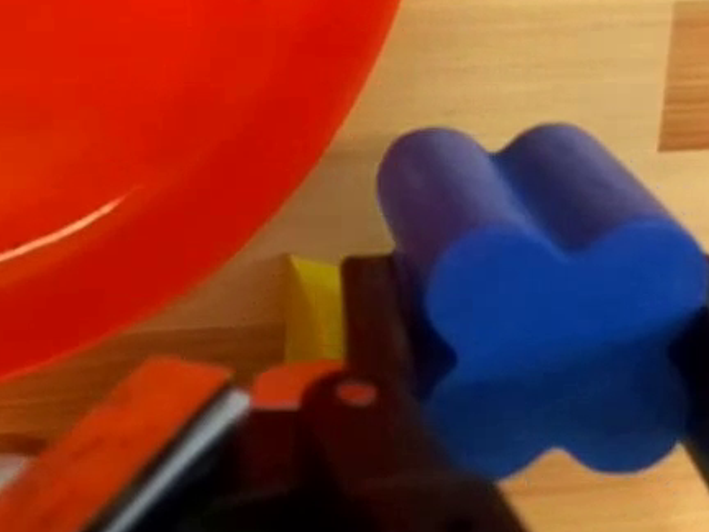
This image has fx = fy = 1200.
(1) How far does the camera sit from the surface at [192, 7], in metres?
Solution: 0.200 metres
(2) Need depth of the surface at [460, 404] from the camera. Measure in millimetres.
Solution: 151 millimetres
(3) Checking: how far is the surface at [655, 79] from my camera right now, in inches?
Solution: 8.8 inches
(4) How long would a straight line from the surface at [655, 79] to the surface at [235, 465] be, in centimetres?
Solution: 13.4 centimetres
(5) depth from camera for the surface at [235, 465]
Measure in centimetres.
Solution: 12.1 centimetres
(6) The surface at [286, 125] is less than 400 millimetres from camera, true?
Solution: Yes
